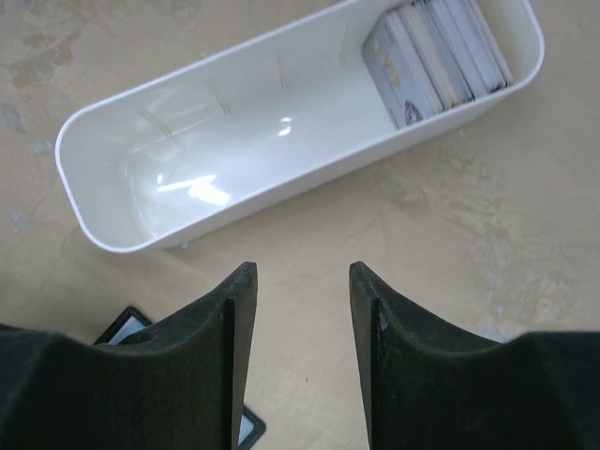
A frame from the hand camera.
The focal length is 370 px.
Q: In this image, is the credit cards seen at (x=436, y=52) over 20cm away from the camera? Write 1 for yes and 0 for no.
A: 1
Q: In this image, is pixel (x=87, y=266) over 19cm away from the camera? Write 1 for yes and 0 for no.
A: 1
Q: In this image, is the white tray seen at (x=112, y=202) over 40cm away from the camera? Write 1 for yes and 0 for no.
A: 0
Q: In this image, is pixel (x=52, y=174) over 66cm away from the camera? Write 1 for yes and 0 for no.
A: 0
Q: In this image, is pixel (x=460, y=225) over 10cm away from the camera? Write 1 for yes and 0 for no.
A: 1
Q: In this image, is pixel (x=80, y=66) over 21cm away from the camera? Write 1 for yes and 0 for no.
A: 1
